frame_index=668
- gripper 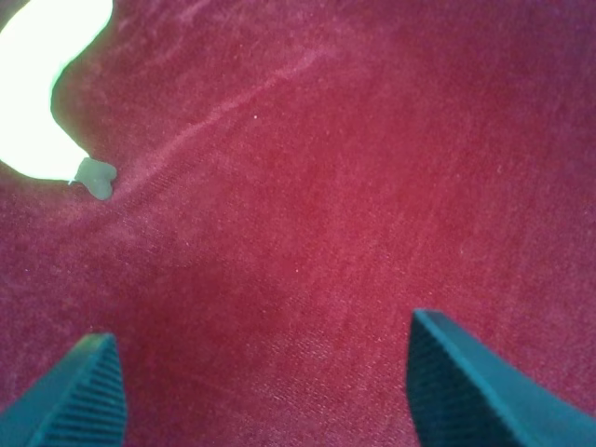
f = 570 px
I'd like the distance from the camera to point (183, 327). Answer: approximately 35.3 cm
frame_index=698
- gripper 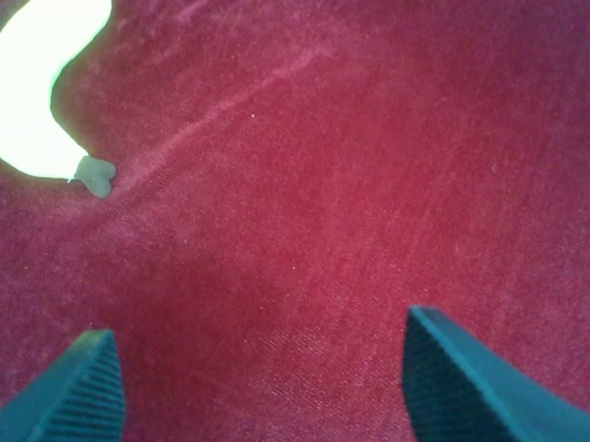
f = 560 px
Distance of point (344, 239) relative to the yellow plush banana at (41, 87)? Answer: approximately 24.5 cm
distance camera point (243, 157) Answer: approximately 40.1 cm
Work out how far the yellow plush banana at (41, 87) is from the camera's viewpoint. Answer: approximately 41.3 cm
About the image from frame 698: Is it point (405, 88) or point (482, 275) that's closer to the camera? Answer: point (482, 275)
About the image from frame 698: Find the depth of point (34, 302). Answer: approximately 36.2 cm
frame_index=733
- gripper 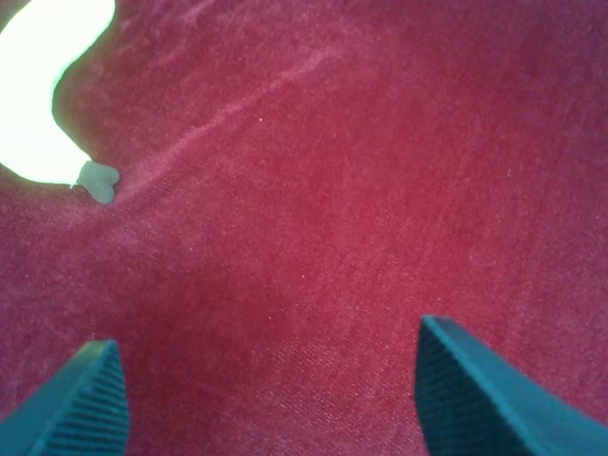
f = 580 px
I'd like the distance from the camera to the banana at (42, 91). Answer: approximately 41.1 cm
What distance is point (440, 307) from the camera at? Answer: approximately 35.3 cm
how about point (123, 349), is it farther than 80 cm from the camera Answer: no
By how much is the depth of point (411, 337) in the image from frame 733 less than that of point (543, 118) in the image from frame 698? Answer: 6.0 cm
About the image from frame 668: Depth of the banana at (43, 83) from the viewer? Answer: approximately 41.6 cm
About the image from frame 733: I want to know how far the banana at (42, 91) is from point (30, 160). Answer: approximately 6.3 cm
